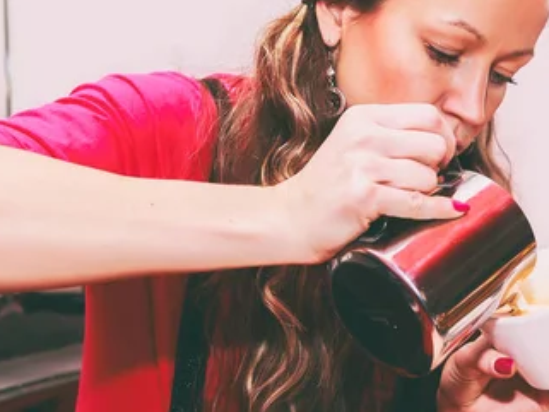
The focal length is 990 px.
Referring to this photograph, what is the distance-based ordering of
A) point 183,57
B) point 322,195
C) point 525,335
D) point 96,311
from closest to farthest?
point 322,195 < point 525,335 < point 96,311 < point 183,57

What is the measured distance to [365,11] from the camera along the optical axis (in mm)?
937

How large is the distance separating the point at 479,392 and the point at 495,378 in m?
0.02

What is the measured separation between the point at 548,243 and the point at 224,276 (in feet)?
2.68

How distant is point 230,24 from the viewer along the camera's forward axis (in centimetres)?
189

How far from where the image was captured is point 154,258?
702 millimetres

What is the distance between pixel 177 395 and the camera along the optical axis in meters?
0.98

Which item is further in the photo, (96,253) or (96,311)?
(96,311)

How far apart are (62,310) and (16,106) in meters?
0.47

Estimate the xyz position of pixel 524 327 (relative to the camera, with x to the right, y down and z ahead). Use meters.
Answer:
(0.21, 0.10, 0.82)

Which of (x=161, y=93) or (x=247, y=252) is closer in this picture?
(x=247, y=252)

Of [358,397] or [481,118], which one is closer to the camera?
[481,118]

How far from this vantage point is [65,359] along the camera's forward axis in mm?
2003

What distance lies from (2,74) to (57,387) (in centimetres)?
73

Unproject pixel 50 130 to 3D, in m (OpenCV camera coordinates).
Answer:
(-0.18, -0.06, 0.79)

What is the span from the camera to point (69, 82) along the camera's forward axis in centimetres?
212

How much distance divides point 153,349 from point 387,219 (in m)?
0.36

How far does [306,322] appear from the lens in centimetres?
101

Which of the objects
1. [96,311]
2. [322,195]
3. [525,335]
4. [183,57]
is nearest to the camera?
[322,195]

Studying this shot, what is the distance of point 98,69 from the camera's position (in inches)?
81.2

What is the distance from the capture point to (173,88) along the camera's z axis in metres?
0.96

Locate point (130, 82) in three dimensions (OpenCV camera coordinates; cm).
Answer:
(-13, -11, 92)

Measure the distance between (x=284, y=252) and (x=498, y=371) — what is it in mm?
293
